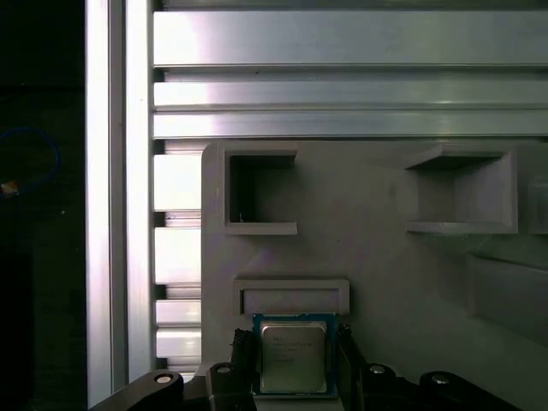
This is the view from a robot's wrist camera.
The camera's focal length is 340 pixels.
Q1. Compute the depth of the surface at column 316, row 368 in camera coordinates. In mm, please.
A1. approx. 144 millimetres

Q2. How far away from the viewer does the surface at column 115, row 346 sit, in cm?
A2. approx. 18.4 centimetres

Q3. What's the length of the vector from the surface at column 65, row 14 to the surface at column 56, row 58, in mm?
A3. approx. 137 millimetres

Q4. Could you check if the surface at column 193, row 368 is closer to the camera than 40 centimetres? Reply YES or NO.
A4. YES

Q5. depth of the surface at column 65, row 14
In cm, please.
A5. approx. 102.7 centimetres

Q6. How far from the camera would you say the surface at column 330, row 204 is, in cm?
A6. approx. 18.0 centimetres

